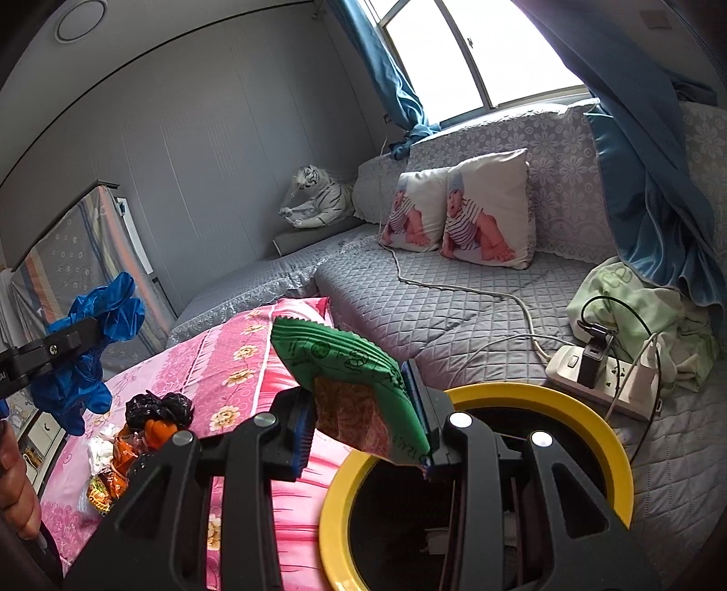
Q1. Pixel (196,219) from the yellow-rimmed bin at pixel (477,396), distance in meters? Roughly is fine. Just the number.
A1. 2.4

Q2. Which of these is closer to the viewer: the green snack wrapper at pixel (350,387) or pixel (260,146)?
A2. green snack wrapper at pixel (350,387)

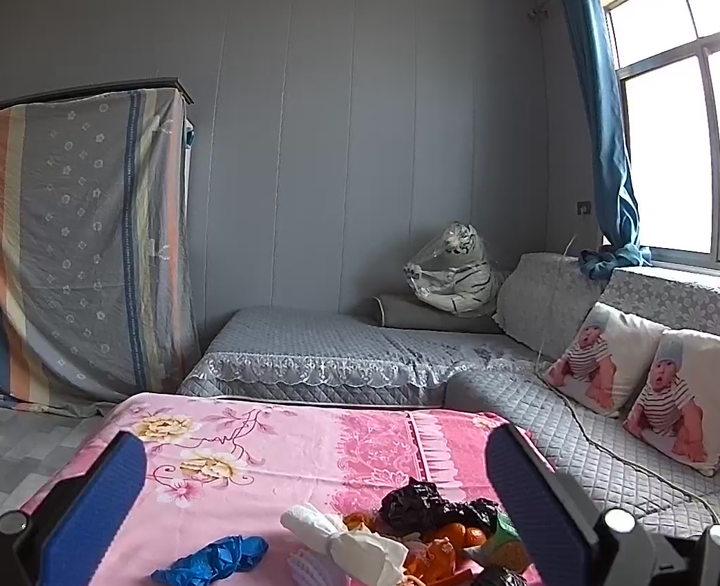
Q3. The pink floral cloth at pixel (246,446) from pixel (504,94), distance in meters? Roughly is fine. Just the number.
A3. 2.7

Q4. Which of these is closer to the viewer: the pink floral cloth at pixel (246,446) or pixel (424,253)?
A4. pink floral cloth at pixel (246,446)

